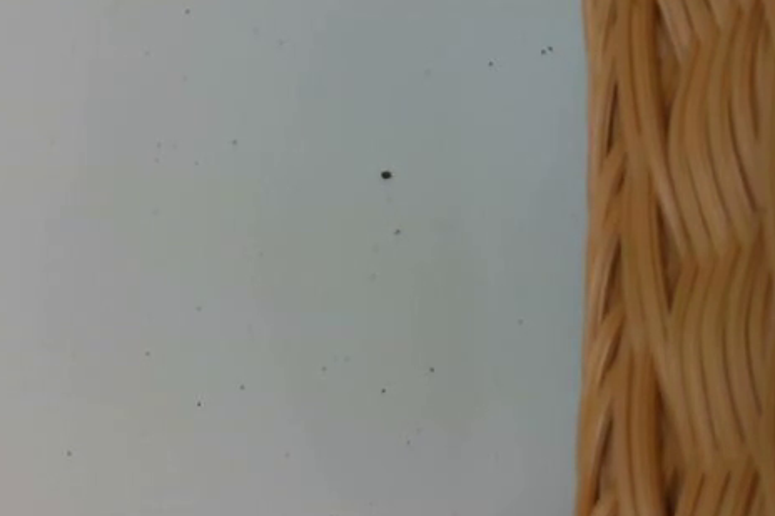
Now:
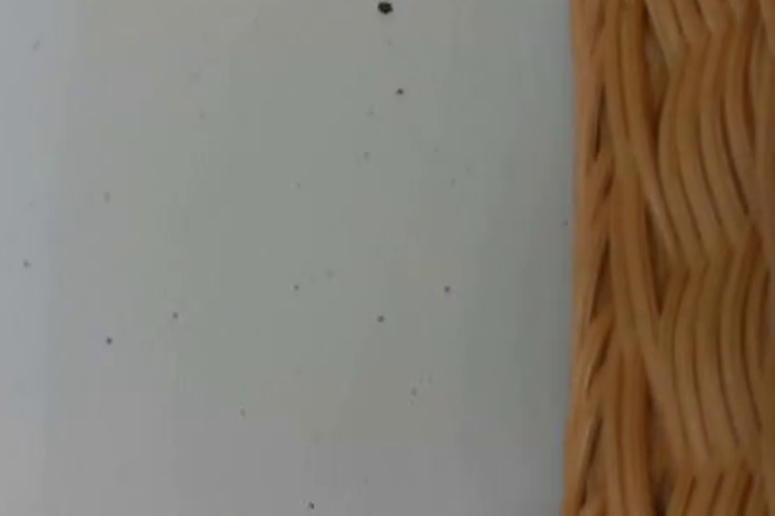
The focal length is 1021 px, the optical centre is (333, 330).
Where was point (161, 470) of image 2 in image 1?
[231, 490]
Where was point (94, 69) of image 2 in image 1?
[191, 224]
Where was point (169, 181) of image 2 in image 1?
[239, 296]
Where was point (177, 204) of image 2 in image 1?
[244, 312]
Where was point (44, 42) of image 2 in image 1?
[160, 208]
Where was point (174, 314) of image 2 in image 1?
[241, 386]
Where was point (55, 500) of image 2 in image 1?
[162, 508]
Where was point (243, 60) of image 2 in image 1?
[288, 215]
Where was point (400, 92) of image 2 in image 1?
[395, 236]
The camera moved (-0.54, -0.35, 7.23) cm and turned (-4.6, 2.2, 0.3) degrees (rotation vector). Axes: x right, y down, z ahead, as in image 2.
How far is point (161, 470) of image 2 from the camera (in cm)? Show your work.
Same point in image 1: (231, 490)
Lens distortion: small
With the camera's turn undone = (231, 490) rotated by (4.6, -2.2, -0.3) degrees = (193, 408)
Parallax in y = 408 - 470 = -62 px
Pixels from centre = 408 - 330 = 78 px
Depth = (focal length * move down - pixels from centre * move ahead) / parallax = (1021 * (-0.35) - 78 * 7.23) / (-62) = (-357.35 - 563.94) / (-62) = -921.29 / (-62) = 14.9 cm
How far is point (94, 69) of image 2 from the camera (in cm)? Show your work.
Same point in image 1: (191, 224)
Lens distortion: small
With the camera's turn undone = (191, 224) rotated by (4.6, -2.2, -0.3) degrees = (148, 140)
Parallax in y = 140 - 69 = 71 px
Pixels from centre = 140 - 330 = -190 px
Depth = (focal length * move down - pixels from centre * move ahead) / parallax = (1021 * (-0.35) - (-190) * 7.23) / 71 = (-357.35 - (-1373.7)) / 71 = 1016.35 / 71 = 14.3 cm
